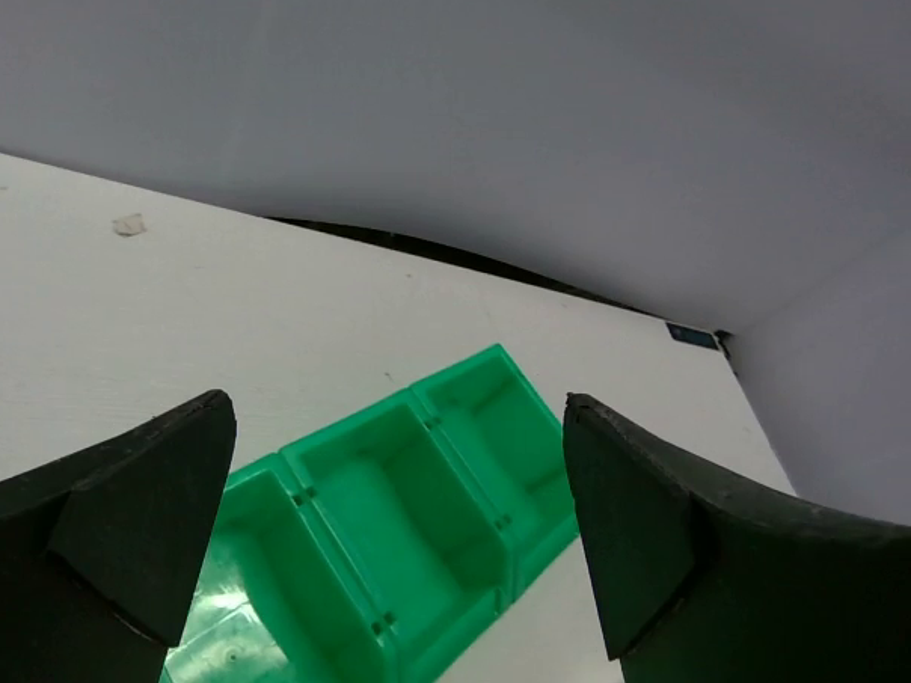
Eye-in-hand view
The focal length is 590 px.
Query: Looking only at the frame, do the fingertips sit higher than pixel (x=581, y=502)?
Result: yes
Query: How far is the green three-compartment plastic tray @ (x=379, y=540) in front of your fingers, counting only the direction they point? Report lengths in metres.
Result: roughly 0.088 metres
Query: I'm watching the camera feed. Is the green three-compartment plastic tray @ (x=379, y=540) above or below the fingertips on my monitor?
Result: below
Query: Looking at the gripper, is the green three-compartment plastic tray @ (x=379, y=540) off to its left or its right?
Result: left
